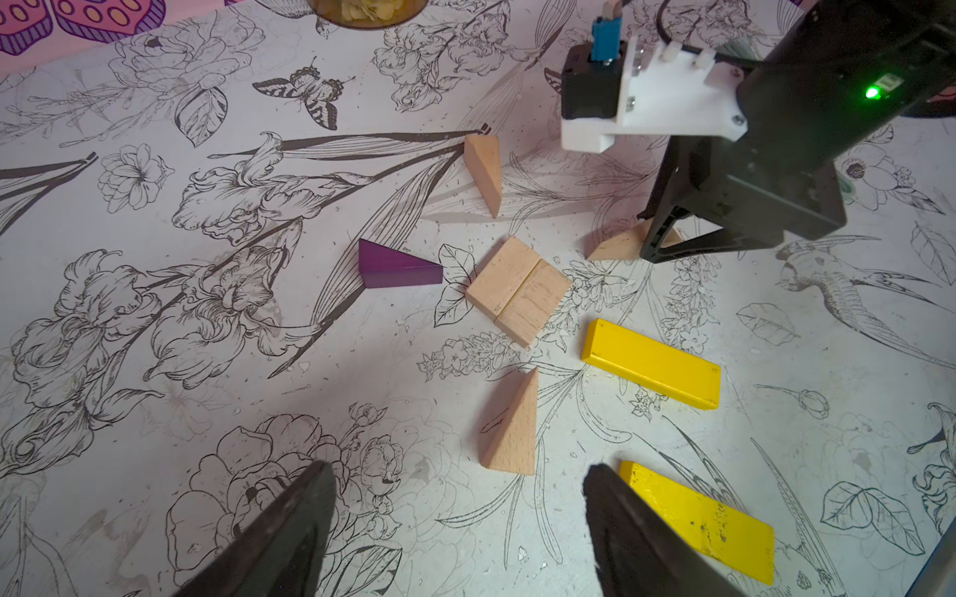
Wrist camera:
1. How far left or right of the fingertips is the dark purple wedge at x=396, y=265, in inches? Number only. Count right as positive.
-2
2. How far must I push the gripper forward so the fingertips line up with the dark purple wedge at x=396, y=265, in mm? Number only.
155
